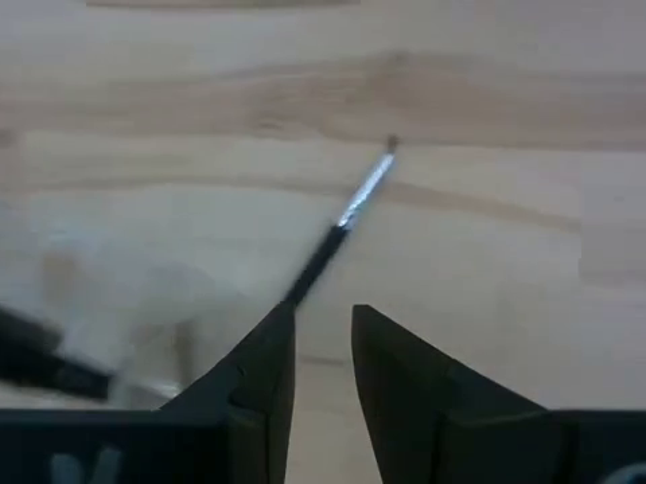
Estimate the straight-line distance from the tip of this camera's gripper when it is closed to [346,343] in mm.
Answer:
54

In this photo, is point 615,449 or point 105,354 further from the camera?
point 105,354

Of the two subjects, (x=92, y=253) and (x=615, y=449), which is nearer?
(x=615, y=449)

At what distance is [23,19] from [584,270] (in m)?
0.23

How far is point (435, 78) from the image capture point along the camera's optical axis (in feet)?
0.50

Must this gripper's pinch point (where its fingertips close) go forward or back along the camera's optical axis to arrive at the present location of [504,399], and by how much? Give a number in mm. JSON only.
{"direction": "back", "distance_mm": 46}

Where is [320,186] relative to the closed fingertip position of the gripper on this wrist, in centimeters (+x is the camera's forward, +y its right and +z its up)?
(4.9, -0.1, 3.9)

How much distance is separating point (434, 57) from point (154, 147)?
106 millimetres

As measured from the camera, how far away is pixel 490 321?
0.513 ft

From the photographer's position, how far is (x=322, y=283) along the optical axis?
0.523 feet

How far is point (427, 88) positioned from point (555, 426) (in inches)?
5.26

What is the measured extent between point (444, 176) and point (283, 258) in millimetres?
63

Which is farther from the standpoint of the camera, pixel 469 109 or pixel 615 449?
pixel 469 109

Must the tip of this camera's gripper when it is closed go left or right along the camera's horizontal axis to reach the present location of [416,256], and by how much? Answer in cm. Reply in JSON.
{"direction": "right", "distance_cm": 3.2}

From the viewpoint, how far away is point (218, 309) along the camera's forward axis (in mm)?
162

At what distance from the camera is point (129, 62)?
0.16m

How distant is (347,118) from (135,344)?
0.12 metres

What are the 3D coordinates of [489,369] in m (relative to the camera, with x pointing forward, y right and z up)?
(0.157, 0.057, -0.044)

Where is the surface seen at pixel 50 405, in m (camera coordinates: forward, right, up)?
(0.167, -0.111, -0.067)

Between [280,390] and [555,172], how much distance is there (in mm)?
127

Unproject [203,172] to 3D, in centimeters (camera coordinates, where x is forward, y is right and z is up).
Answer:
(16.1, -4.5, 2.6)

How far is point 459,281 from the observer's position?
15.6cm

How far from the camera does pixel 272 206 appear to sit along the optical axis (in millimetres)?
160

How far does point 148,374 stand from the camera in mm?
165

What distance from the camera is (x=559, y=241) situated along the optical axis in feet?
0.51
